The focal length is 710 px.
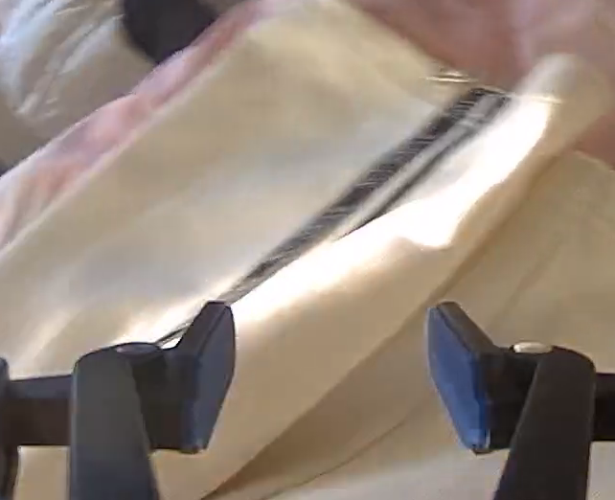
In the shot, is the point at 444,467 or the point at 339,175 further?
the point at 339,175

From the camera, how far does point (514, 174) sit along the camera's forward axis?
25.0 centimetres

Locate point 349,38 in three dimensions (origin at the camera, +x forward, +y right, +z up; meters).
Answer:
(0.390, 0.023, 0.119)

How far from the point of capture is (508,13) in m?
0.38

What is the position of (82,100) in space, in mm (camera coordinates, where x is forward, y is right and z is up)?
(945, -314, 203)

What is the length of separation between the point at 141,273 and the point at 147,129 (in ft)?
0.36

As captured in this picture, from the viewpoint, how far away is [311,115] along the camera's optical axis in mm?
392

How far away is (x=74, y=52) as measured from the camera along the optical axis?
979 mm

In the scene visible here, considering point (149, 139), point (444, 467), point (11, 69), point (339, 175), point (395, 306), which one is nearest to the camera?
point (444, 467)

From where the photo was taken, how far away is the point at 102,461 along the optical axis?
2.83 inches

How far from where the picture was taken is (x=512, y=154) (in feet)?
0.83

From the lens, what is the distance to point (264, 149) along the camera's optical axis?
0.39 m

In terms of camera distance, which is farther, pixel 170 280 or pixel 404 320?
pixel 170 280

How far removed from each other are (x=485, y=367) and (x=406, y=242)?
15.6 cm

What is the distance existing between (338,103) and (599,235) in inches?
7.38

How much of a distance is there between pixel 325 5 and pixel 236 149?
4.00 inches

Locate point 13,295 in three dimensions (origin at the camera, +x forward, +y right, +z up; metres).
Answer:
(0.412, -0.179, -0.032)

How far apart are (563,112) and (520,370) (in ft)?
0.58

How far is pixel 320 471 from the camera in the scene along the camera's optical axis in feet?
0.82

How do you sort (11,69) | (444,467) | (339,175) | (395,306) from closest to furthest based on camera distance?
1. (444,467)
2. (395,306)
3. (339,175)
4. (11,69)

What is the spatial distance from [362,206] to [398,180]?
0.81 inches

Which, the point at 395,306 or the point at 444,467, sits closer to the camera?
the point at 444,467

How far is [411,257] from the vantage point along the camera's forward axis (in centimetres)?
25.4
